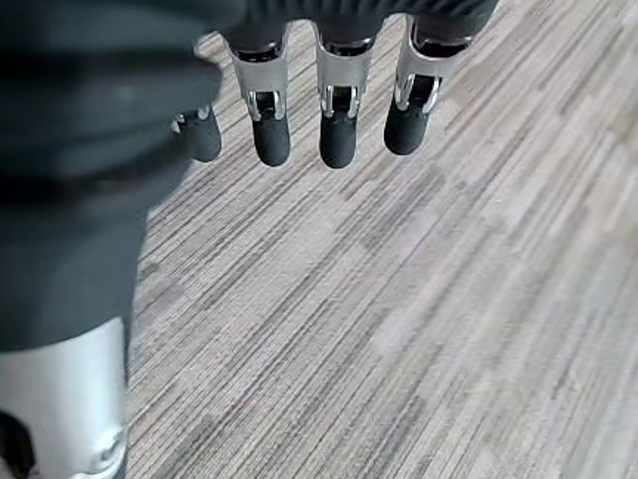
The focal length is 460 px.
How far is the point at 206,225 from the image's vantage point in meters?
0.578

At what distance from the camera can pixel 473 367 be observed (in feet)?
2.347

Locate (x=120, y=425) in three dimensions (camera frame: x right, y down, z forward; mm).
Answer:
(-35, 33, 79)

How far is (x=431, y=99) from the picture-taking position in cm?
15.3

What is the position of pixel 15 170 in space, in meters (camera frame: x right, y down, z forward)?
(-0.032, -0.007, 0.049)

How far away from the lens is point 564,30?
0.968 m

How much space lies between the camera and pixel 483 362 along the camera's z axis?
0.728 meters

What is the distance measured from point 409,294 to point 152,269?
1.222ft

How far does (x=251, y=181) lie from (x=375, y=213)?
0.201m

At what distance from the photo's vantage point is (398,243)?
0.719m

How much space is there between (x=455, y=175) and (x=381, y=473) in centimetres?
49.3

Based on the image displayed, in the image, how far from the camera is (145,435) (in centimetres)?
48.1

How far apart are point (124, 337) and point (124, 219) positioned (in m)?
0.022

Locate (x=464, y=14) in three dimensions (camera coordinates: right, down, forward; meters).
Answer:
(0.028, -0.044, 0.095)

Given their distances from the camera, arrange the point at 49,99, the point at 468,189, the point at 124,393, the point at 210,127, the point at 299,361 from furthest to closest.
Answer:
the point at 468,189, the point at 299,361, the point at 210,127, the point at 124,393, the point at 49,99

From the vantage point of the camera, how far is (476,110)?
34.07 inches

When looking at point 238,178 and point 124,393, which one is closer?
point 124,393

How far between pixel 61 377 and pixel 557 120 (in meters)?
1.023

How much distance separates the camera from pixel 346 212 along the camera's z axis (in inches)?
27.03

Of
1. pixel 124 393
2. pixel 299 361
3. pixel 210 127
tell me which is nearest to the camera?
pixel 124 393

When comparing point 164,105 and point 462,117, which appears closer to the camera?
point 164,105

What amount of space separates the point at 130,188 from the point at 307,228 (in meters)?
0.586

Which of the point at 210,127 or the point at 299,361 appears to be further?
the point at 299,361
